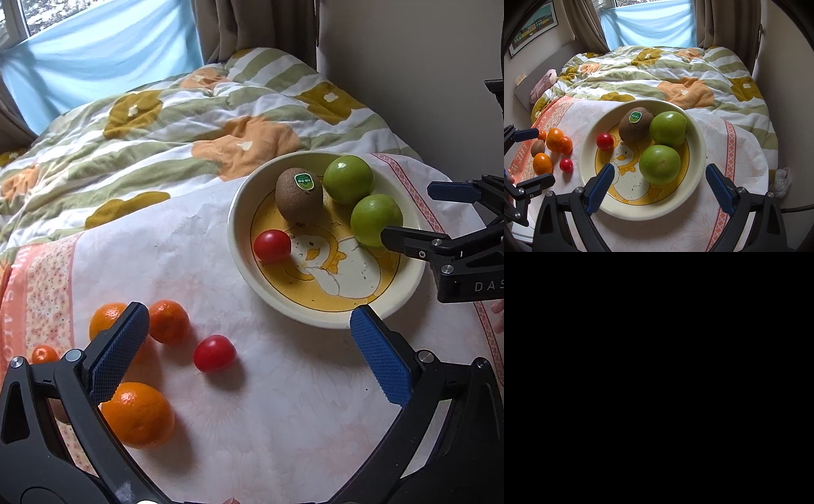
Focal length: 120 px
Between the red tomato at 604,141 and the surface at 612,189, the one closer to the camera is the surface at 612,189.
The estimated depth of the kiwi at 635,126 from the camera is 176 mm.
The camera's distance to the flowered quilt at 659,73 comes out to 626 mm.
